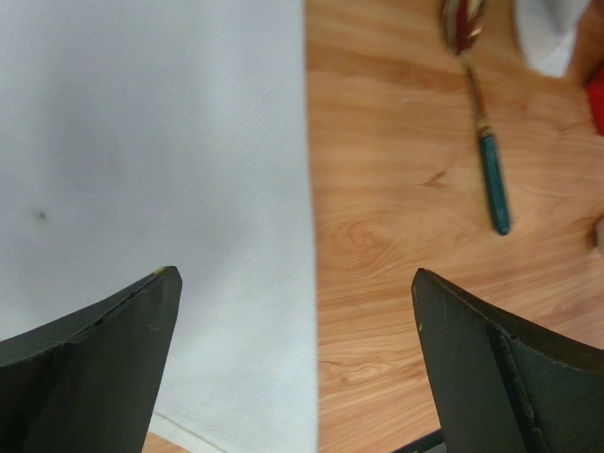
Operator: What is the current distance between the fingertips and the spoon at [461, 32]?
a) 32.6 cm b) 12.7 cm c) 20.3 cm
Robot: c)
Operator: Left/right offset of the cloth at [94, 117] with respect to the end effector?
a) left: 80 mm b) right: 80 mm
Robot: a)
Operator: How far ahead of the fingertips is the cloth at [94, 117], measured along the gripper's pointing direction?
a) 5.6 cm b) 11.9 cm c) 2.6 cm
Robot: a)
